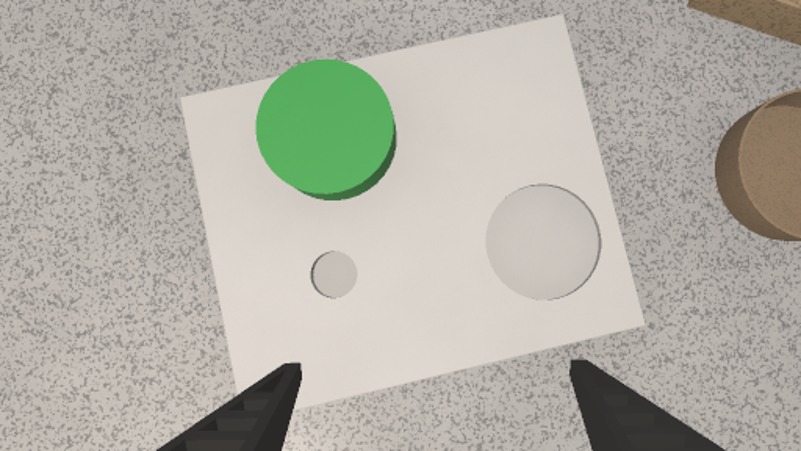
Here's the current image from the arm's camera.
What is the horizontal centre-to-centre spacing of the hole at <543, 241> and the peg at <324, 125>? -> About 9.9cm.
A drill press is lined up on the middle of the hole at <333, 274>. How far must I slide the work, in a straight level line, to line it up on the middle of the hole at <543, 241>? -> About 8.8cm.
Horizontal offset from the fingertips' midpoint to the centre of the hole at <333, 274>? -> About 4.8cm.
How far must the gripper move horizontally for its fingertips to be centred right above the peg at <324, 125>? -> About 9.3cm.
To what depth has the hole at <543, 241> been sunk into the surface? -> About 0.4cm.
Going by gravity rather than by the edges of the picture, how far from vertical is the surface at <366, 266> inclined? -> About 90 deg.
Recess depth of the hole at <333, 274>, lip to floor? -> About 0.5cm.
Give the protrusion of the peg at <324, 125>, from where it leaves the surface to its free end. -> About 2.1cm.
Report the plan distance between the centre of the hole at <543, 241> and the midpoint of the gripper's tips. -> About 6.0cm.
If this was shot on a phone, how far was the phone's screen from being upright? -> About 84 deg.
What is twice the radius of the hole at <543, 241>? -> About 4.9cm.
